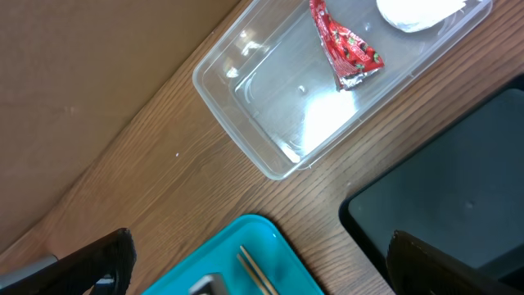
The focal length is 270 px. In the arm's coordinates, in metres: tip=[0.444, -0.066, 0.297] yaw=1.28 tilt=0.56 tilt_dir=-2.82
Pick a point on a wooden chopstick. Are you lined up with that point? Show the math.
Wooden chopstick: pixel (239, 256)
Where the gripper would land: (333, 174)
Error right in the image: about -0.150 m
Error up in the image: about -0.141 m
Image right, in the arm's axes = (cos(yaw), sin(yaw)) = (cos(1.28), sin(1.28)) = (0.287, 0.958)
Image up, in the arm's axes = (-sin(yaw), cos(yaw)) = (-0.958, 0.287)
Move = error right * image right + error up * image up = -0.150 * (0.287, 0.958) + (-0.141) * (-0.958, 0.287) = (0.092, -0.184) m
Target = tip + move = (0.444, -0.066) + (0.092, -0.184) = (0.536, -0.250) m
Distance to move = sqrt(0.092^2 + (-0.184)^2) = 0.206 m
Lined up (within 0.02 m)? 0.206 >= 0.02, so no
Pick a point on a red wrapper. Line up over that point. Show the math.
Red wrapper: pixel (355, 61)
Where the gripper would land: (333, 174)
Error right in the image: about 0.032 m
Error up in the image: about 0.156 m
Image right, in the arm's axes = (cos(yaw), sin(yaw)) = (cos(1.28), sin(1.28)) = (0.287, 0.958)
Image up, in the arm's axes = (-sin(yaw), cos(yaw)) = (-0.958, 0.287)
Move = error right * image right + error up * image up = 0.032 * (0.287, 0.958) + 0.156 * (-0.958, 0.287) = (-0.140, 0.075) m
Target = tip + move = (0.444, -0.066) + (-0.140, 0.075) = (0.304, 0.009) m
Distance to move = sqrt((-0.140)^2 + 0.075^2) = 0.159 m
Lined up before moving (within 0.02 m)? 0.159 >= 0.02, so no
